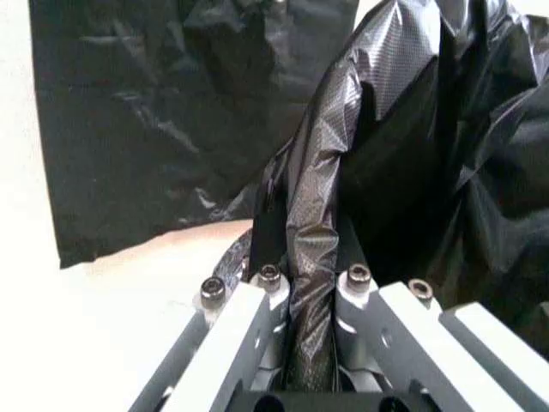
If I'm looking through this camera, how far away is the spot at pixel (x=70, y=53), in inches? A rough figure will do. Looks like 8 inches.
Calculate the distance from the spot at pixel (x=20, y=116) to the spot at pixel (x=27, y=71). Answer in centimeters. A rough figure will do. Roughly 3 centimeters in a straight line.
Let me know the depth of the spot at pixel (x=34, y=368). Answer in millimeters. It's about 327 millimeters away.
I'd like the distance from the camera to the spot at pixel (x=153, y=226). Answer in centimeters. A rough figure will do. The camera is 30 centimeters from the spot at pixel (x=153, y=226).
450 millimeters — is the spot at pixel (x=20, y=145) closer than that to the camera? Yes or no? yes
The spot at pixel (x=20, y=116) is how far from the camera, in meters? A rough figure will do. Roughly 0.24 meters.
